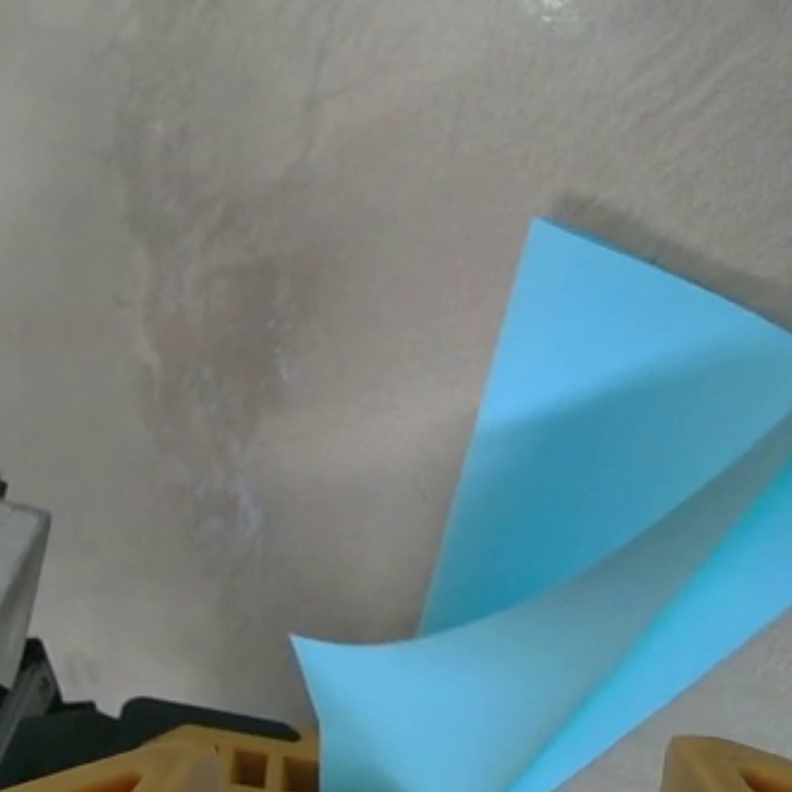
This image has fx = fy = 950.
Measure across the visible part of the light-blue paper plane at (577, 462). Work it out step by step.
Physical span ≈ 6.8 cm
Endpoints: (495, 356), (726, 654)
Span in the image = √((726 - 495)² + (654 - 356)²) = 377 px
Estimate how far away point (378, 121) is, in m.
0.201
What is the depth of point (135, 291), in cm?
29.6
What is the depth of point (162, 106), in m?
0.272
